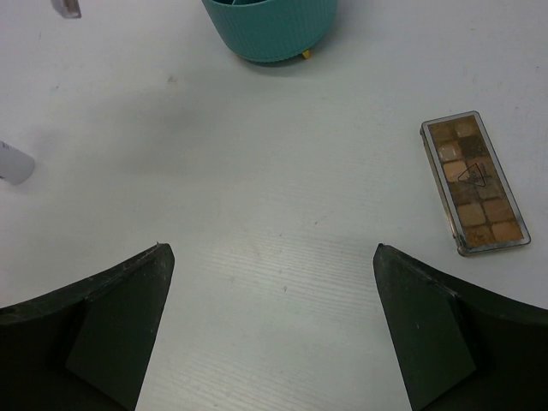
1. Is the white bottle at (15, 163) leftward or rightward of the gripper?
left
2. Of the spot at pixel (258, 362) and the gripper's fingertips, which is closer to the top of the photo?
the gripper's fingertips
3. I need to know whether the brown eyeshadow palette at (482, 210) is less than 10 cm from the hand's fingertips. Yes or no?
no
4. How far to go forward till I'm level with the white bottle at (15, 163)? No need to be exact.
around 23 cm
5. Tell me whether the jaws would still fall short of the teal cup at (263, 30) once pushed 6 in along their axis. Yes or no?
yes
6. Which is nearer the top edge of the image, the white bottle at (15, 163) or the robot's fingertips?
the white bottle at (15, 163)
